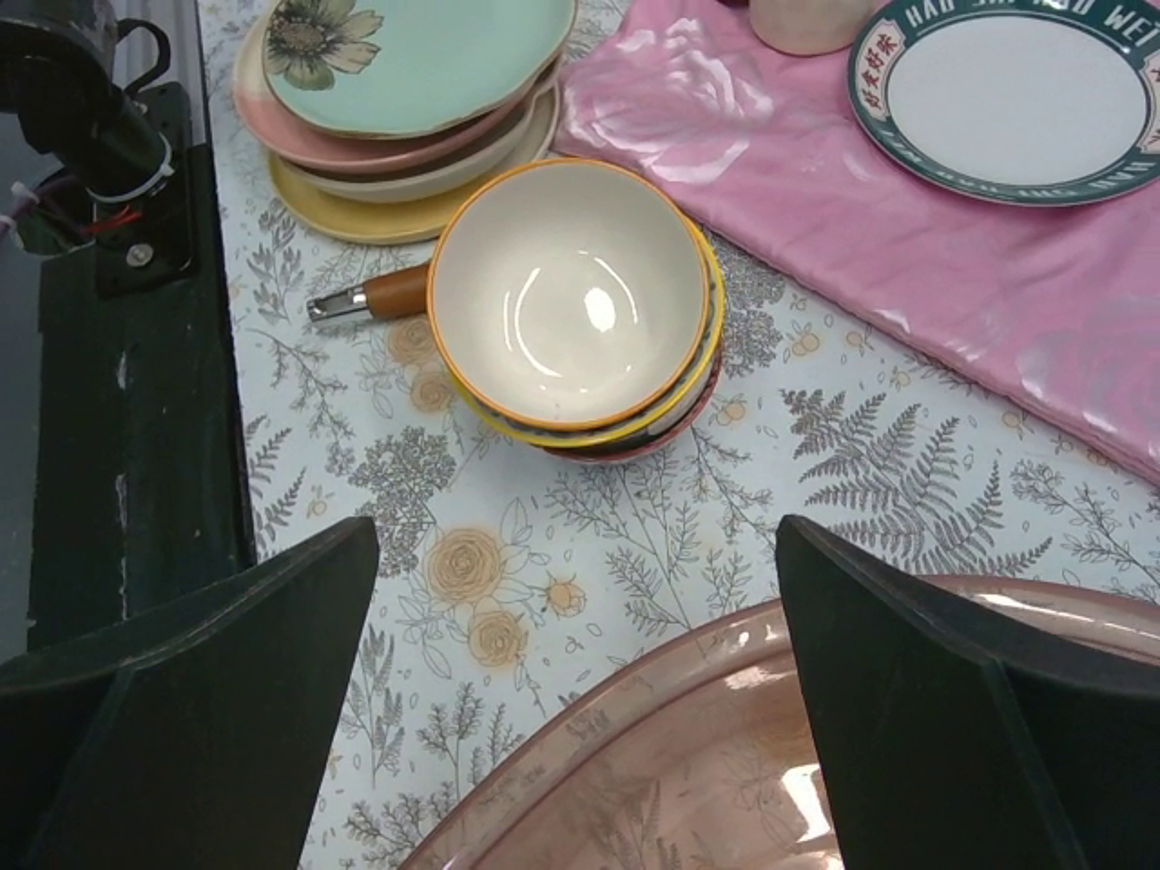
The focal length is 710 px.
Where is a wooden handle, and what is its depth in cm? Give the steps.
Position in the image: (396, 294)
Opposite edges: (394, 272), (406, 316)
Size in pixels = √((406 − 394)² + (316 − 272)²) = 46 px
Actual size ≈ 2.6 cm
Distance from the camera = focal length × actual size / size in pixels = 710 × 2.6 / 46 = 40.1 cm
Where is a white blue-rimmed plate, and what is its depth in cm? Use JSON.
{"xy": [1017, 100], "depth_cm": 43.5}
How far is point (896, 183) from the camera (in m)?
0.414
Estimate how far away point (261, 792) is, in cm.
9.7
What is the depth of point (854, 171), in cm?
41.9
